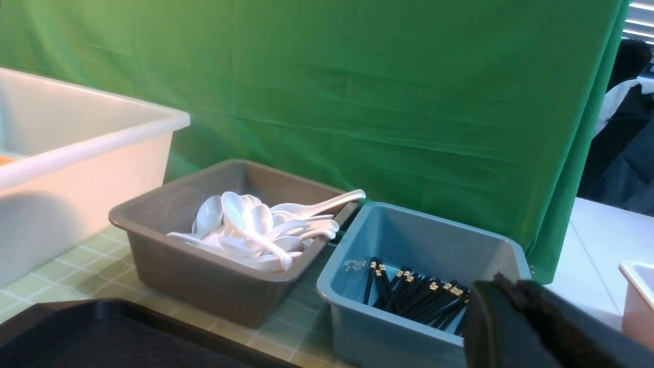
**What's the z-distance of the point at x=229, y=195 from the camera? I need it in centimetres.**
68.6cm

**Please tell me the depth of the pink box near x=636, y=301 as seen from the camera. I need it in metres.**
0.643m

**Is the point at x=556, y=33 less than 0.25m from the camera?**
no

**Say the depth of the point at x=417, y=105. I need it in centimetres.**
69.9cm

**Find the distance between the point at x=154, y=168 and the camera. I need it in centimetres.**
70.4cm

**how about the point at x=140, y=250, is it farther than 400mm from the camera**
yes

